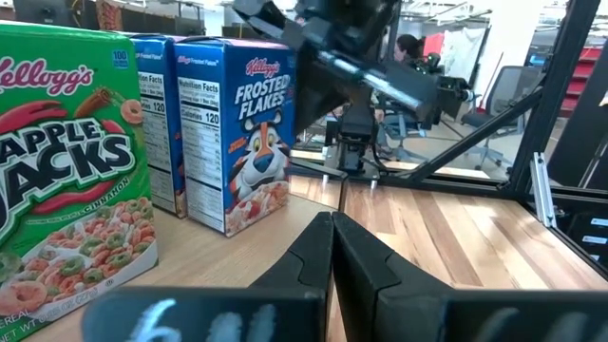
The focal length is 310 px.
Can you measure the point at x=178, y=193 to the point at x=230, y=133 in cm? Answer: 7 centimeters
What's the depth to the point at x=263, y=60 in cm? Answer: 20 centimeters
What's the camera depth reading for the point at x=97, y=293 in cm? Answer: 15 centimeters
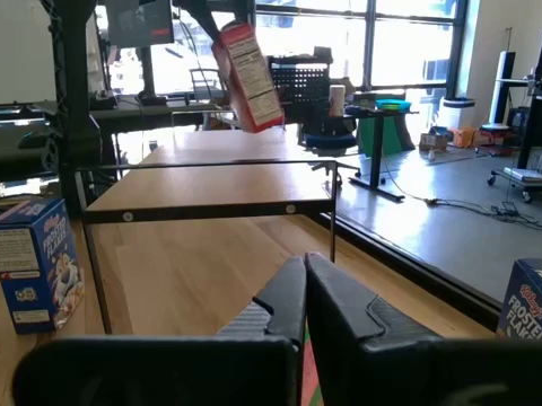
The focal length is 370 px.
Can you measure the point at x=10, y=53 to the point at x=80, y=206 in cm? Answer: 300 centimeters
What's the depth to the point at x=479, y=60 in cm? Answer: 444 centimeters
What's the camera depth reading for the point at x=342, y=244 in cm? Answer: 56 centimeters
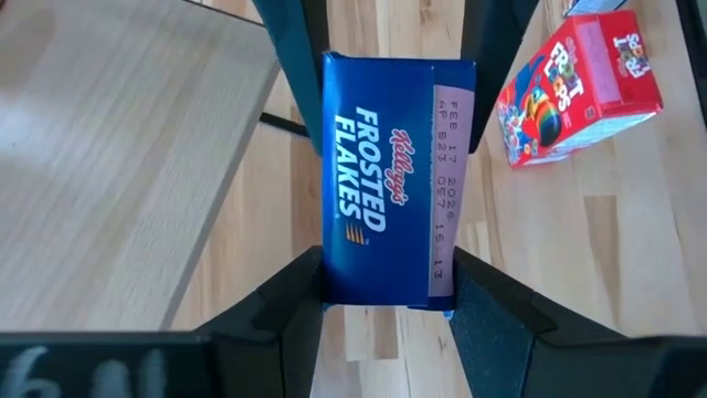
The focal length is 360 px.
Can you measure the point at x=658, y=240 to the point at x=637, y=111 in cm? Answer: 17 centimeters
What's the depth to the point at x=658, y=240 in cm? Answer: 32 centimeters
What's the camera depth reading for the point at x=297, y=224 in cm? Answer: 32 centimeters
